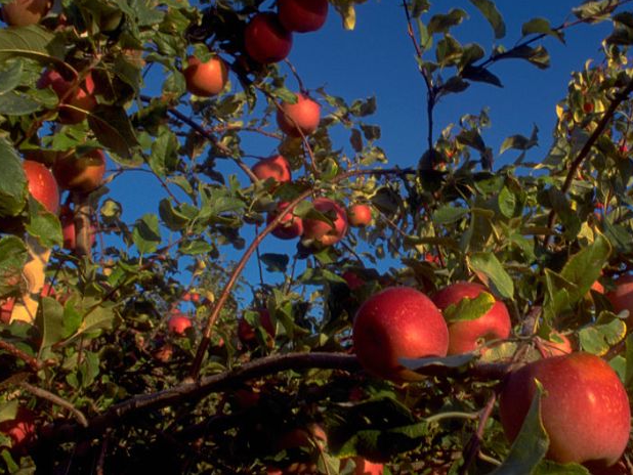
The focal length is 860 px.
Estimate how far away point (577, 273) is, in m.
0.557
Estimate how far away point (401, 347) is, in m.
0.565
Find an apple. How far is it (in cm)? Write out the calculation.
Pixel: (572, 407)
Edges: (507, 378), (629, 433)
Size in the image = √((629 - 507)² + (433 - 378)²) = 134 px
Real size ≈ 7.8 cm
Depth = focal length × real size / size in the image = 860 × 7.8 / 134 = 50.1 cm
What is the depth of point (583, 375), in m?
0.501
